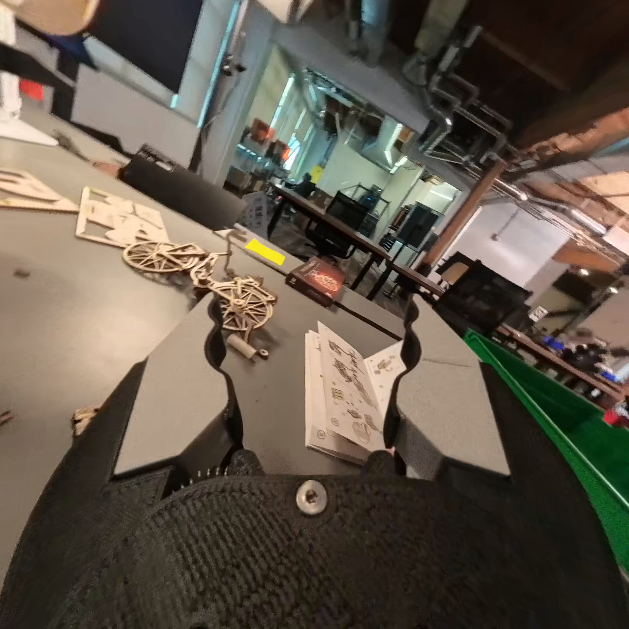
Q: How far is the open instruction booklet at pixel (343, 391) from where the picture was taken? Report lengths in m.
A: The depth is 0.238 meters.
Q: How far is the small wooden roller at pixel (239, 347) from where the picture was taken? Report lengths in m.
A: The depth is 0.240 meters.
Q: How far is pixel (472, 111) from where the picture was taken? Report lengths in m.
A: The depth is 4.055 meters.
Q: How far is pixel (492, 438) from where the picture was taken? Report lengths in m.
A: The depth is 0.064 meters.
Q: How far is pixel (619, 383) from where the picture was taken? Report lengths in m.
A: The depth is 4.633 meters.
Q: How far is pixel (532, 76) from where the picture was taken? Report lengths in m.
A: The depth is 3.284 meters.
